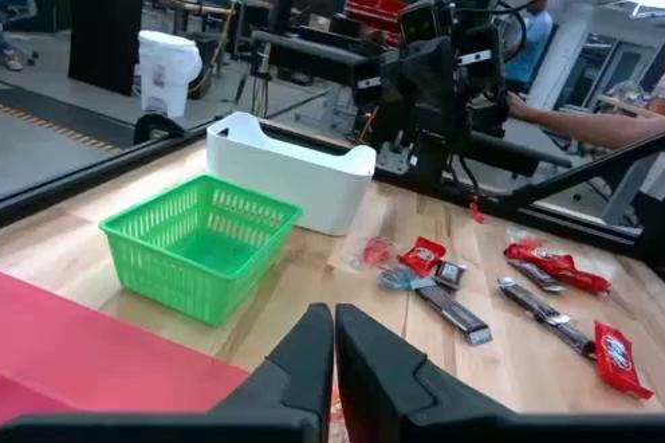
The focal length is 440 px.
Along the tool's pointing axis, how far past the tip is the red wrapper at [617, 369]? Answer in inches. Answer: 8.6
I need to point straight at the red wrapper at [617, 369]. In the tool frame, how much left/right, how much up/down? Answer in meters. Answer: right: 0.269; down: 0.173
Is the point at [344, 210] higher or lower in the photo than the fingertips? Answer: higher
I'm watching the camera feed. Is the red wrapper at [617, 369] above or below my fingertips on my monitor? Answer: below
